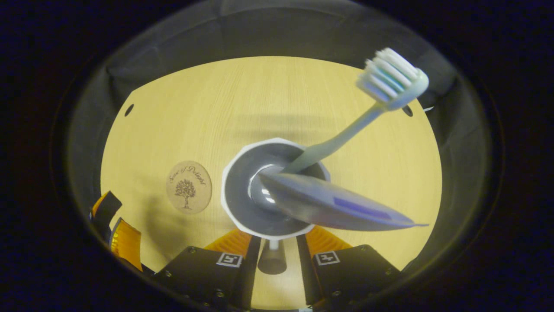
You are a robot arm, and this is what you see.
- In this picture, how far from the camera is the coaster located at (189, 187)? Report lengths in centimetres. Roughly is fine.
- Approx. 18 cm.
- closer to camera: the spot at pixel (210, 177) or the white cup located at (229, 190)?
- The white cup located at (229, 190).
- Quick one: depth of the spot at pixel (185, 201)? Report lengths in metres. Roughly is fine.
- Approx. 0.17 m.
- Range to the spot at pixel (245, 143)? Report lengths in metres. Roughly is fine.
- Approx. 0.20 m.
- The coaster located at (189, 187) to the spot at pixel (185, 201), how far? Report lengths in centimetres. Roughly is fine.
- Approx. 3 cm.
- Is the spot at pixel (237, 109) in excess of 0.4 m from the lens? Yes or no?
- No.
